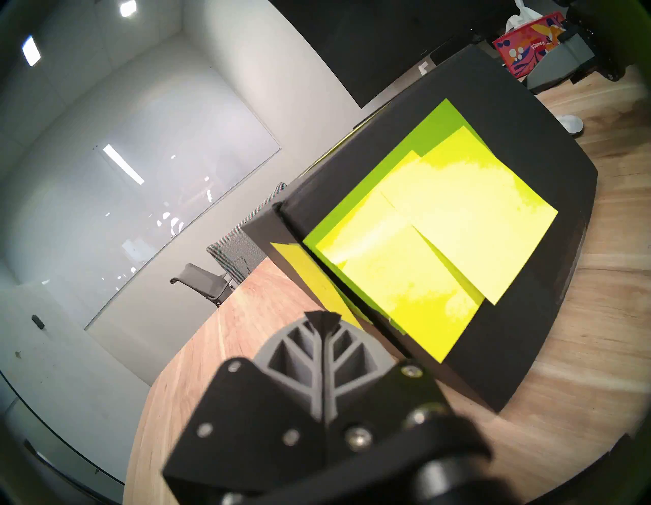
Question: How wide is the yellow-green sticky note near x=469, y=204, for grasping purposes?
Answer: I'd estimate 7.6 centimeters.

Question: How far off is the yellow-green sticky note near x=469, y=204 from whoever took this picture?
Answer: The yellow-green sticky note near x=469, y=204 sits about 12.2 centimeters away.

